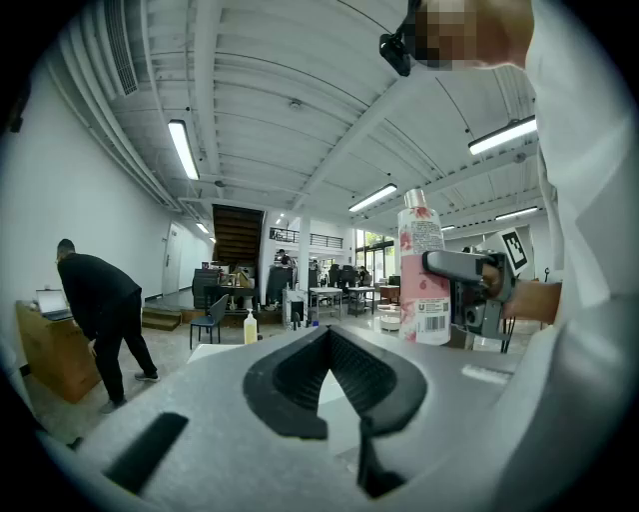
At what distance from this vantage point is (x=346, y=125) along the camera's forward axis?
147.7 cm

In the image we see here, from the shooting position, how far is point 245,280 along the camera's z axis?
2957mm

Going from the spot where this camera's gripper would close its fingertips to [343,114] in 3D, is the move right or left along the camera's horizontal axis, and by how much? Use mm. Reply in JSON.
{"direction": "right", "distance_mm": 243}

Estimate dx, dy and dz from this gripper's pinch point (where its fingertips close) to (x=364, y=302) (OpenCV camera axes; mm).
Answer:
(1308, 1426, 4257)

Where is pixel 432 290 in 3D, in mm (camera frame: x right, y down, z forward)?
(131, 43, 152)

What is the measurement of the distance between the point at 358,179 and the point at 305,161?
1045 mm

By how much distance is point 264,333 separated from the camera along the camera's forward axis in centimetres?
255.6

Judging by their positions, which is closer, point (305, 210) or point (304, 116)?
point (304, 116)

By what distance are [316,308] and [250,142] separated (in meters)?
3.687

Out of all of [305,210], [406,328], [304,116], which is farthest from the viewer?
[305,210]

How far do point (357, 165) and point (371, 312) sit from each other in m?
3.855

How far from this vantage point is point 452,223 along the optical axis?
3.757 meters

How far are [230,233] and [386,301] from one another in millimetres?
5596

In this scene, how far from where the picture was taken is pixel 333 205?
147.74 inches

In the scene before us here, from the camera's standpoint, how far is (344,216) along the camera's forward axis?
440.1cm

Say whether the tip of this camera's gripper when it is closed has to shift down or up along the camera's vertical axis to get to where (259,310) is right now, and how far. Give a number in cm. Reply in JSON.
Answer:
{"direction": "down", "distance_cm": 120.8}

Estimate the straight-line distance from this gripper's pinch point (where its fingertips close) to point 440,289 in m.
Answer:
0.139

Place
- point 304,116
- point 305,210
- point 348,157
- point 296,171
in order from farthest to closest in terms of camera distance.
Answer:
point 305,210 → point 296,171 → point 348,157 → point 304,116

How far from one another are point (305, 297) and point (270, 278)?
3.334 feet

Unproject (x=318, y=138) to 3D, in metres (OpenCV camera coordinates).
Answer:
(-0.048, -1.525, 1.706)

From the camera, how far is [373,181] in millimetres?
2600

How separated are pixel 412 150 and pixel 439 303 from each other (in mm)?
2467

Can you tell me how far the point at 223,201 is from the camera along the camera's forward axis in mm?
2936

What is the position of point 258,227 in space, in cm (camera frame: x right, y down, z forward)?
(-182.3, -75.9, 410.3)

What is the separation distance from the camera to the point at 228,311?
8.357 feet

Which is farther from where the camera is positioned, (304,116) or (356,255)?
(356,255)

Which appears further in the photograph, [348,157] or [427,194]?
[427,194]
